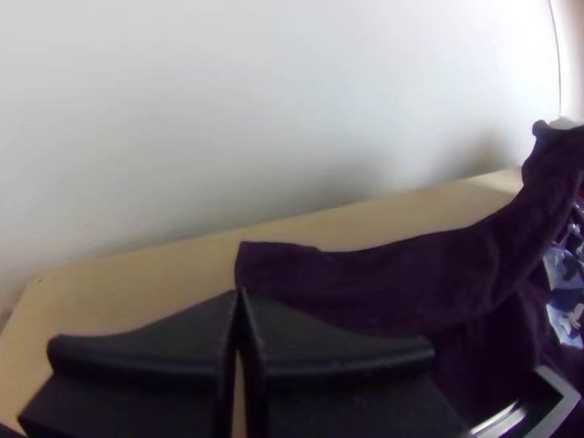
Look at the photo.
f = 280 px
1. Let me know the depth of the point at (14, 203).
0.317 m
2. Let me know the depth of the point at (13, 339).
0.177 m
3. Let me know the depth of the point at (405, 197).
0.370 m
